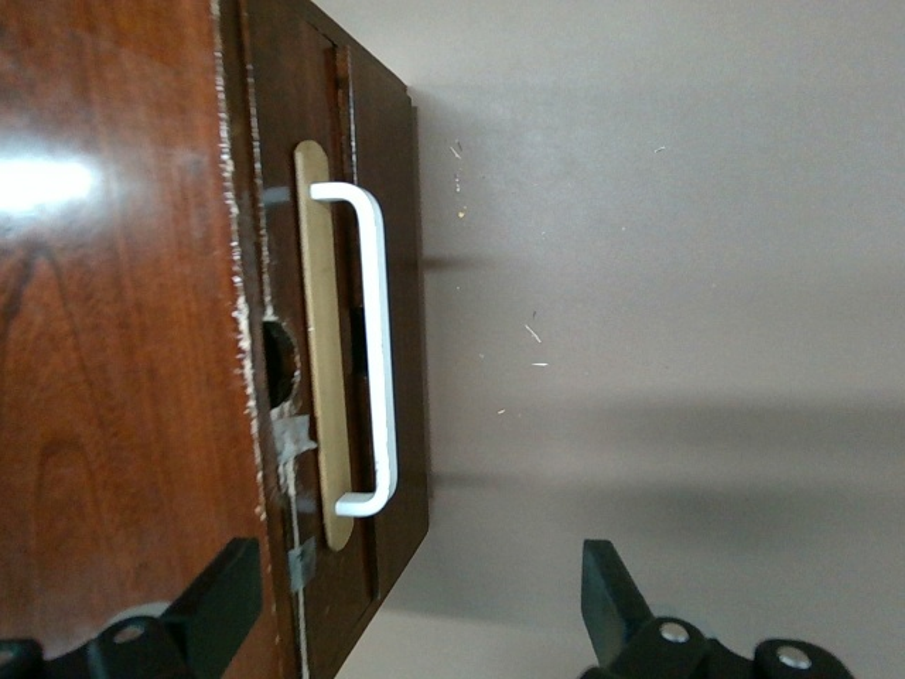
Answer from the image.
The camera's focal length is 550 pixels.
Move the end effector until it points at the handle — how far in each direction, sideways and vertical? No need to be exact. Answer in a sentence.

Centering the claw on the handle means moving it 0.05 m left and 0.13 m up.

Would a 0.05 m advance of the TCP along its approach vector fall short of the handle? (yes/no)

yes

